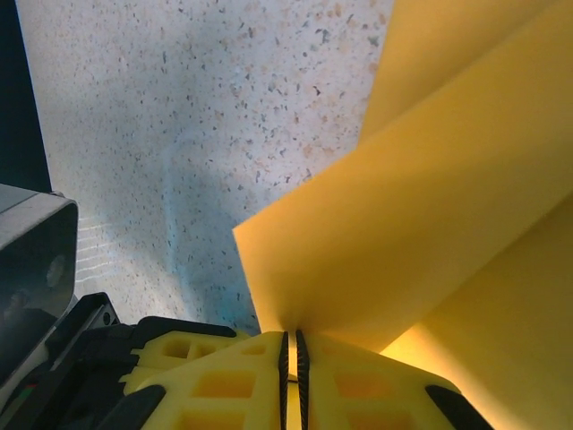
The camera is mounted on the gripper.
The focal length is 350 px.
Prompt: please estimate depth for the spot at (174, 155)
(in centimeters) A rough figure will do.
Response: 19 cm

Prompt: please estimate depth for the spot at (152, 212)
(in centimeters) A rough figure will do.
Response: 23 cm

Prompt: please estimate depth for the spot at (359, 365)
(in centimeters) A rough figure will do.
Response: 7 cm

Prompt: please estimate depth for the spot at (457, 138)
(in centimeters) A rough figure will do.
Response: 6 cm

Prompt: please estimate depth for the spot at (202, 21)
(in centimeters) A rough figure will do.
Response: 15 cm

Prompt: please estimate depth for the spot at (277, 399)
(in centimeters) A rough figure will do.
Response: 6 cm

